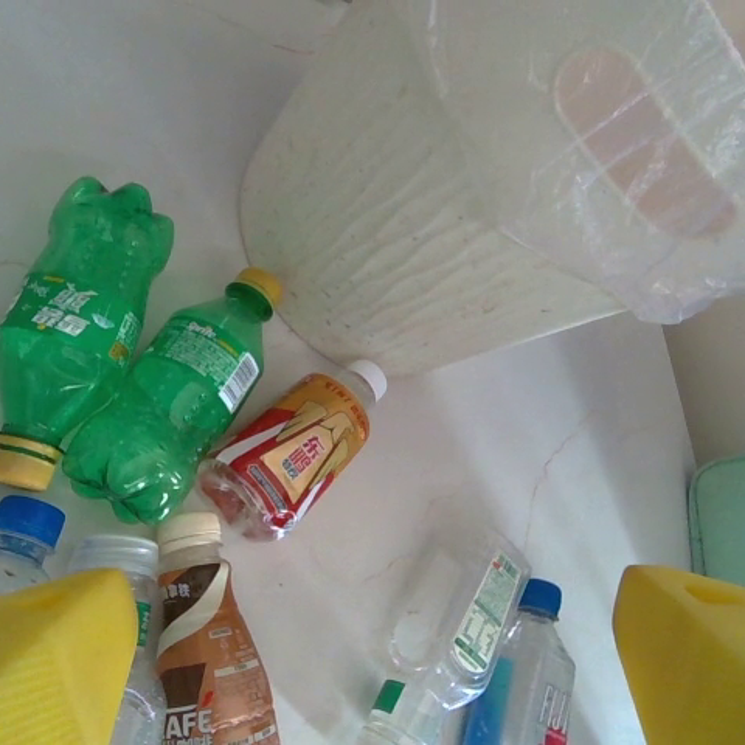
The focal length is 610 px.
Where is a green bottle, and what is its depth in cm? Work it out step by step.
Position in the image: (69, 334)
Edges: (2, 481), (138, 185)
Size in pixels = √((138 - 2)² + (481 - 185)²) = 326 px
Real size ≈ 16.2 cm
Distance from the camera = focal length × real size / size in pixels = 610 × 16.2 / 326 = 30.3 cm
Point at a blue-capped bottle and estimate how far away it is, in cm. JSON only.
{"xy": [24, 528], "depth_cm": 27.1}
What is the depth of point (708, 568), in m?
0.616
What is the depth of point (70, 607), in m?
0.077
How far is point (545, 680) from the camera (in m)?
0.407
